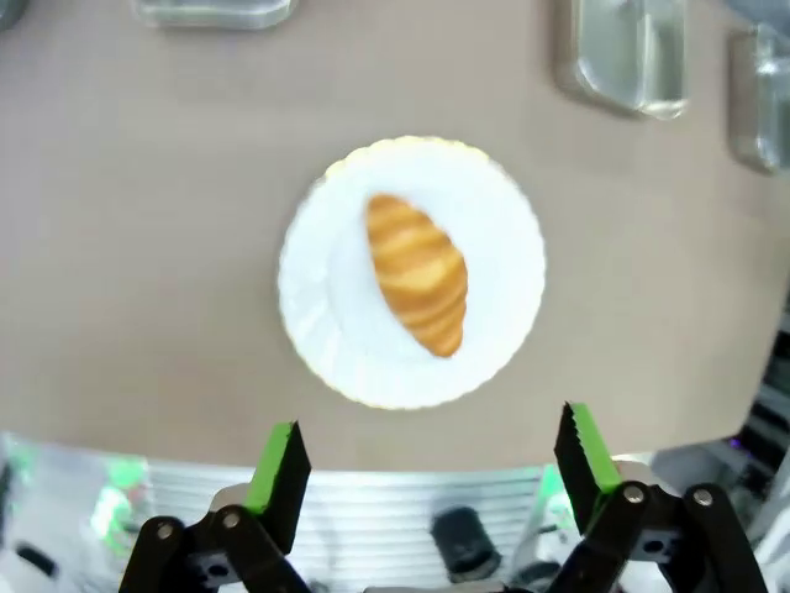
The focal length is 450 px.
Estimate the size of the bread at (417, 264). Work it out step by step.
Real span: about 13.7 cm
Edges: (382, 193), (458, 347)
Span in the image = sqrt((458 - 382)^2 + (347 - 193)^2) = 172 px
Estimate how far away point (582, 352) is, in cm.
42.9
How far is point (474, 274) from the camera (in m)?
0.370
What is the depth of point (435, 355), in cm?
36.9
